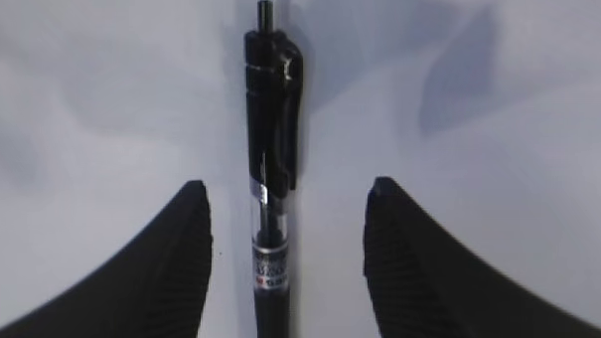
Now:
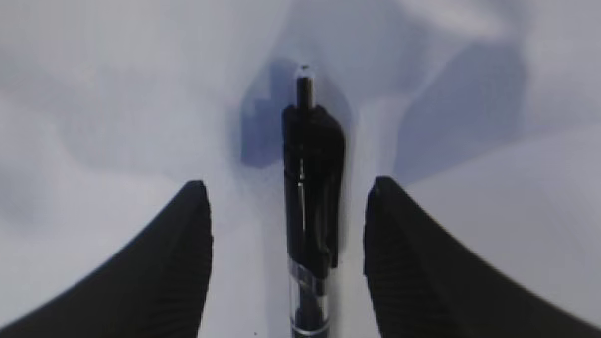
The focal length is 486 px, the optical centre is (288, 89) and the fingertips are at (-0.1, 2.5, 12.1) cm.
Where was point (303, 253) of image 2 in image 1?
[264, 172]
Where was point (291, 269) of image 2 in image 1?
[253, 189]
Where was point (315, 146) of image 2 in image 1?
[275, 67]
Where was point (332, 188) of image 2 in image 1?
[291, 109]
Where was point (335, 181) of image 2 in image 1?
[294, 102]
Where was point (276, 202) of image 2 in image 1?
[240, 127]
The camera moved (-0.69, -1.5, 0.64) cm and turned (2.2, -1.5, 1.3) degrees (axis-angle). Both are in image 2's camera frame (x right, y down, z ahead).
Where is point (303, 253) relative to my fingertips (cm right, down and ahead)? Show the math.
Match in image 1: (264, 172)
Lens distortion: small
Corrected for the turn = (264, 172) rotated by (-2.2, 1.5, -1.3) degrees = (279, 192)
Parallax in y = 192 - 253 = -61 px
Pixels from centre = 192 - 89 = 103 px
Depth = (focal length × move down - pixels from centre × move ahead) / parallax = (486 × (-1.5) - 103 × 0.64) / (-61) = (-729 - 65.92) / (-61) = -794.92 / (-61) = 13.0 cm
Right of the camera = (x - centre x) × depth / focal length = (303 - 288) × 13.0 / 486 = 0.4 cm
Down from the camera = (y - centre y) × depth / focal length = (253 - 89) × 13.0 / 486 = 4.4 cm
Offset = (right, down, depth) - fingertips = (0.4, 4.4, 13.0) - (-0.1, 2.5, 12.1) = (0.5, 1.9, 0.9) cm
Between the fingers? no
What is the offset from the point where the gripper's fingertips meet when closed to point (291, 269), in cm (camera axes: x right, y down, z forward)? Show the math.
Match in image 1: (253, 189)
Lens distortion: small
Corrected for the turn = (253, 189) rotated by (-2.2, 1.5, -1.3) degrees = (268, 209)
Parallax in y = 209 - 269 = -60 px
Pixels from centre = 209 - 89 = 120 px
Depth = (focal length × move down - pixels from centre × move ahead) / parallax = (486 × (-1.5) - 120 × 0.64) / (-60) = (-729 - 76.8) / (-60) = -805.8 / (-60) = 13.4 cm
Right of the camera = (x - centre x) × depth / focal length = (291 - 288) × 13.4 / 486 = 0.1 cm
Down from the camera = (y - centre y) × depth / focal length = (269 - 89) × 13.4 / 486 = 5.0 cm
Offset = (right, down, depth) - fingertips = (0.1, 5.0, 13.4) - (-0.1, 2.5, 12.1) = (0.2, 2.5, 1.3) cm
Between the fingers? no
